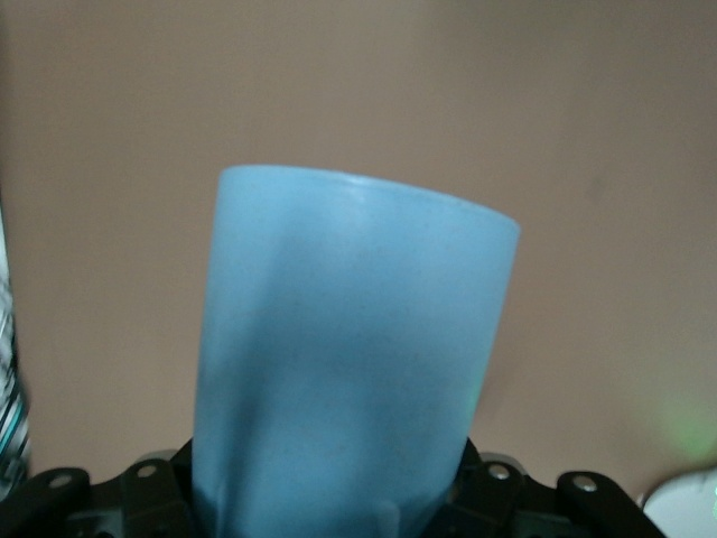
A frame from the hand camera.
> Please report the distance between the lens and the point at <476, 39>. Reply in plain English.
Depth: 41.3 centimetres.
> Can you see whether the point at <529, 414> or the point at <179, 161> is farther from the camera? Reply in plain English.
The point at <529, 414> is farther.
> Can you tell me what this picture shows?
A light blue cup sits between the black jaws of a gripper, in front of a plain beige-brown surface.
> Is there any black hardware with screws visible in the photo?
Yes, there are black gripper parts with screws along the bottom.
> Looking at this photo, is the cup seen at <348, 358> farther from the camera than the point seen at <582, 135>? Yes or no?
No
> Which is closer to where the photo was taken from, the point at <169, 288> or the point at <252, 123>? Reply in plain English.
Looks like the point at <252, 123>.
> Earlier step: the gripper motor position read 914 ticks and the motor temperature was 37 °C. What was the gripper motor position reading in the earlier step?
914 ticks
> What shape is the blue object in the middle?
A slightly tapered cylinder
